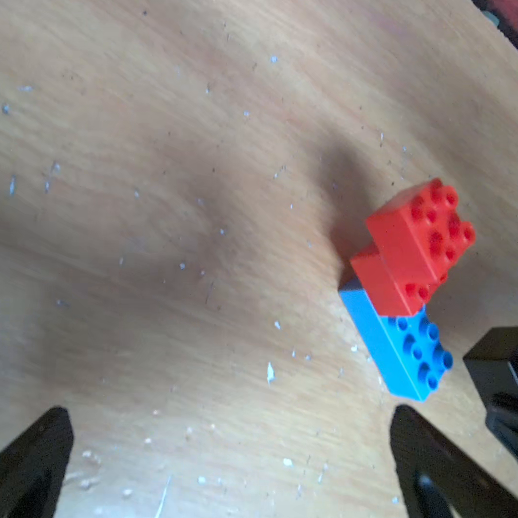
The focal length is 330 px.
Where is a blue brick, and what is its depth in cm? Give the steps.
Position in the image: (402, 341)
Endpoints: (368, 350), (428, 319)
Size in the image = sqrt((428 - 368)^2 + (350 - 319)^2) = 68 px
Real size: about 3.5 cm
Distance = focal length * real size / size in the image = 330 * 3.5 / 68 = 17.0 cm
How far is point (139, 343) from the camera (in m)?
0.137
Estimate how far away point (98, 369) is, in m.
0.129
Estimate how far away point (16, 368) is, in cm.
11.8
